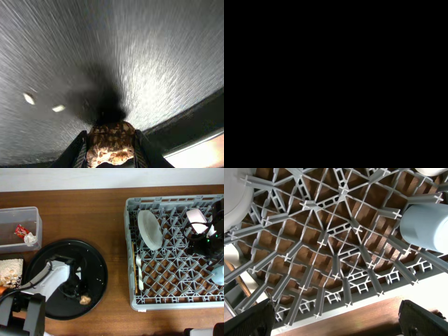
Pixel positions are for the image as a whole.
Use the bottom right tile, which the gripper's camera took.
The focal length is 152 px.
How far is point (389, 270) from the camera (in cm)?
30.6
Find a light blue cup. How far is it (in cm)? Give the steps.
Pixel: (439, 227)
Edge pixels: (434, 251), (444, 204)
Span in the image = √((444 − 434)² + (251 − 204)²) = 48 px
Real span ≈ 6.3 cm
Distance from the camera = focal length × real span ÷ span in the image = 152 × 6.3 ÷ 48 = 19.9 cm
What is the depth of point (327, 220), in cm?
27.9
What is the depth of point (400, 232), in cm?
28.2
